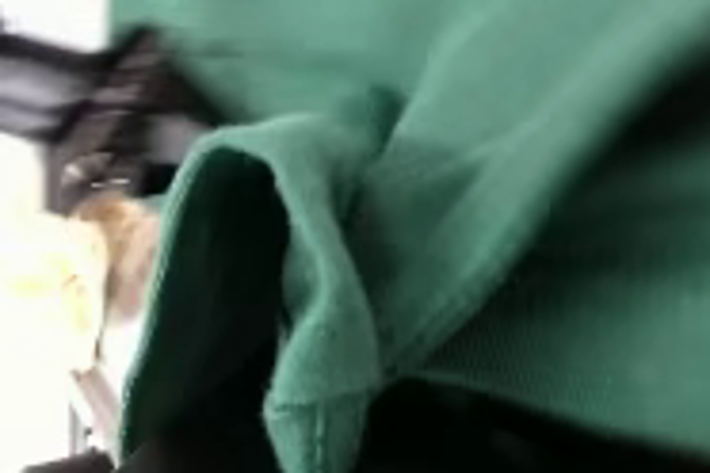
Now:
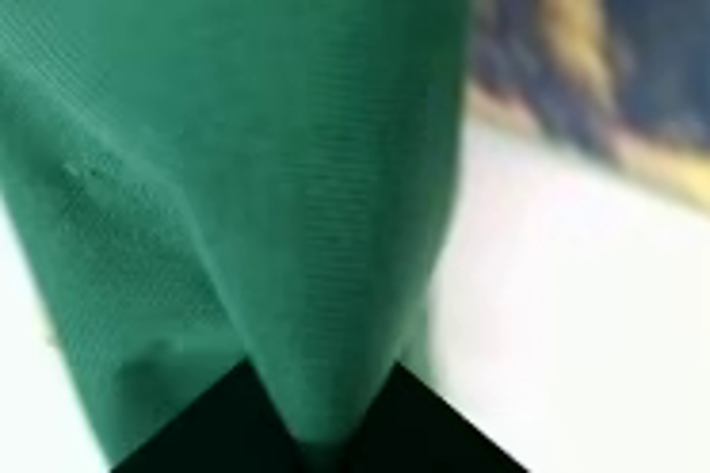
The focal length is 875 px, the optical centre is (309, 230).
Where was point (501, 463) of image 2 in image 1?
on the gripper
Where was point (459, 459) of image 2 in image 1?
on the gripper
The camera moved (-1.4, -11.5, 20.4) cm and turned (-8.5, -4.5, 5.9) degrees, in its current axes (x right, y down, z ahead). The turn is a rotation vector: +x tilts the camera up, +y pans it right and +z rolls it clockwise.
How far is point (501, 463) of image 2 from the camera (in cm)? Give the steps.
In image 1: it moves with the camera, so can't triangulate
Depth by eye ≈ 14.9 cm
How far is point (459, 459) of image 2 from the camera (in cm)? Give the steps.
In image 1: it moves with the camera, so can't triangulate
Depth by eye ≈ 15.1 cm
